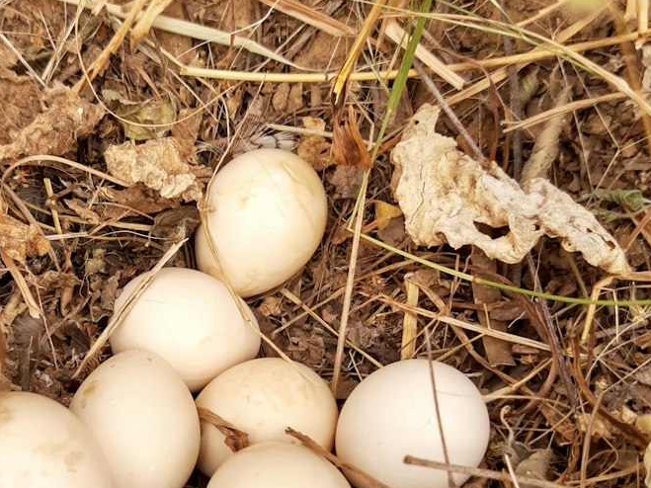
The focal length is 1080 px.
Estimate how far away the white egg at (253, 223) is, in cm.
22.6
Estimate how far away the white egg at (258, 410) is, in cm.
21.6
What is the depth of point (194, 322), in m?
0.221
